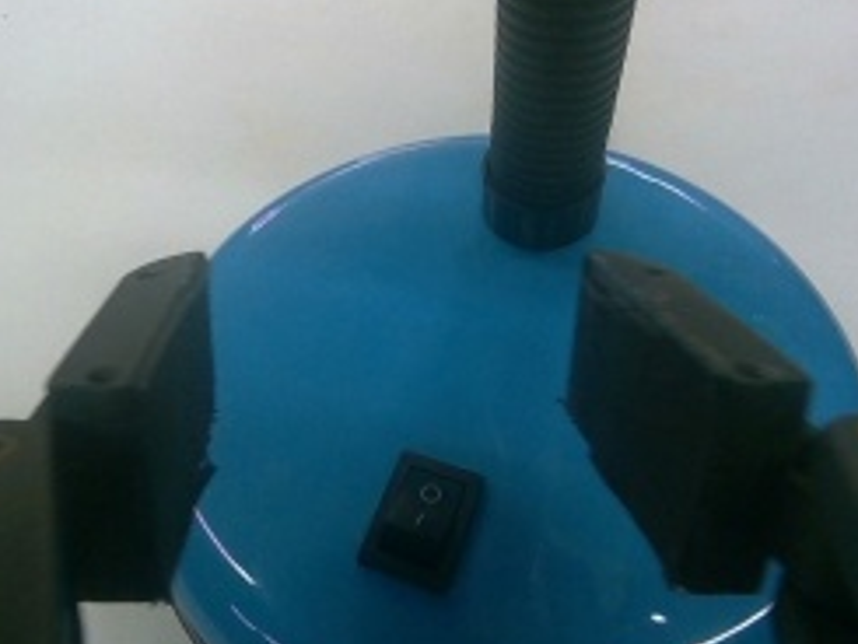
- What width must the gripper clear to close on the small black rocker switch located at column 418, row 519 in mm? Roughly is fine.
- approx. 15 millimetres
- Give the depth of the small black rocker switch located at column 418, row 519 relative to the camera. Report lengths in mm. Roughly is fine.
- approx. 125 millimetres
